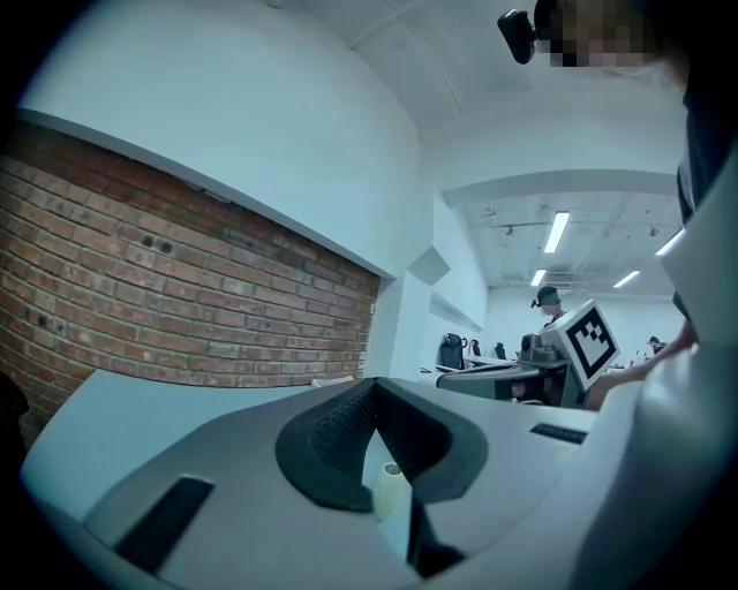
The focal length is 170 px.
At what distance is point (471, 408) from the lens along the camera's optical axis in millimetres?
63

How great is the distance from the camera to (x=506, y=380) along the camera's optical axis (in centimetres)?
12.3

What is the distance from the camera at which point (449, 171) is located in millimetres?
1140

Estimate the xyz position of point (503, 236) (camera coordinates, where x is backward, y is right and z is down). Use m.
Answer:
(-2.729, 2.462, -1.038)

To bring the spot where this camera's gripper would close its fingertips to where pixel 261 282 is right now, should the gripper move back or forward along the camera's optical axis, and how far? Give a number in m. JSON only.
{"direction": "forward", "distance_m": 0.508}

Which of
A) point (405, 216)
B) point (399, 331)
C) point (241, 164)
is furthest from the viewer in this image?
point (405, 216)

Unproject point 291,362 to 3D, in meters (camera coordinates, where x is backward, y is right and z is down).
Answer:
(-0.707, -0.359, 0.315)

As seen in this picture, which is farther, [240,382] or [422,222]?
[422,222]

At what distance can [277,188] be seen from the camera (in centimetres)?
51.7

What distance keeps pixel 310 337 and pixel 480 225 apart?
3183 mm

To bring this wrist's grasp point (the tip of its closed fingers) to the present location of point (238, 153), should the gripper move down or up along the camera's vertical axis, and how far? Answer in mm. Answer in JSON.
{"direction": "up", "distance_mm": 508}

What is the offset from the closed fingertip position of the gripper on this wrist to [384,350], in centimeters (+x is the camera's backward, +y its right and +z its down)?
(-89.8, 6.9, 29.9)

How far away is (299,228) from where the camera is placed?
640mm

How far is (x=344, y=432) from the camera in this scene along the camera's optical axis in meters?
0.07

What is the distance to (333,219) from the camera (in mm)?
711

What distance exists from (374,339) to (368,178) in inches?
37.65

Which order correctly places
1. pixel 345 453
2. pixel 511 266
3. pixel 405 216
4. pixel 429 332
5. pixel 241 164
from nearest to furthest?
pixel 345 453
pixel 241 164
pixel 405 216
pixel 429 332
pixel 511 266

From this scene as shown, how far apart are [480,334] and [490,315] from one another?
0.69 m

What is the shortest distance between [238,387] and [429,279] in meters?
1.28

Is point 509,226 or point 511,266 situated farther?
point 511,266

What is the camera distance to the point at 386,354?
993 mm

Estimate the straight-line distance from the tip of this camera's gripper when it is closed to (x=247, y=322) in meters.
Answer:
0.67

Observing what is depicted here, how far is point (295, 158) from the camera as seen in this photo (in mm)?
552

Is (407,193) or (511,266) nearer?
(407,193)

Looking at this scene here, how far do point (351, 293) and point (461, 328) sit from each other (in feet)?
9.17

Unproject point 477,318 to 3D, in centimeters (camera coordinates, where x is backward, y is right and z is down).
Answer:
(-336.2, 226.6, 56.7)

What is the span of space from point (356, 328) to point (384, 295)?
27.8 centimetres
